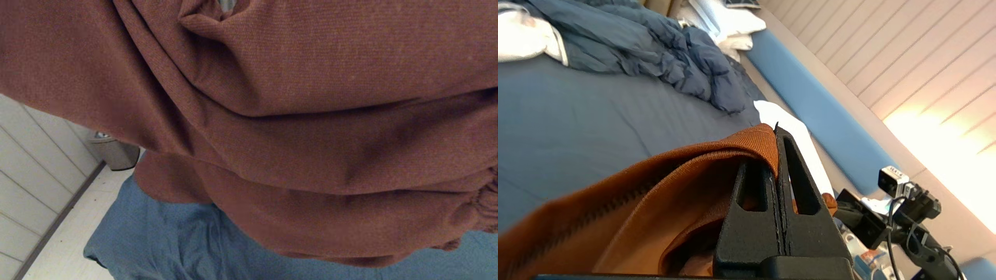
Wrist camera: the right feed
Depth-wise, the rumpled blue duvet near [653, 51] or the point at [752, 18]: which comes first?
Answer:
The rumpled blue duvet near [653, 51]
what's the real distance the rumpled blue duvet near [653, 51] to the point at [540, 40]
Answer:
0.42 m
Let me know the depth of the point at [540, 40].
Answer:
0.77 m
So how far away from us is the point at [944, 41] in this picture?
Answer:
1.47 m
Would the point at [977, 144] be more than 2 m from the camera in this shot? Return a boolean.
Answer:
False
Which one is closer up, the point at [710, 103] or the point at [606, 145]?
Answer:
The point at [606, 145]
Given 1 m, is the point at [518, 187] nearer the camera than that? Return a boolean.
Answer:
True
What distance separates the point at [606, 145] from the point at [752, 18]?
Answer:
1.72 m
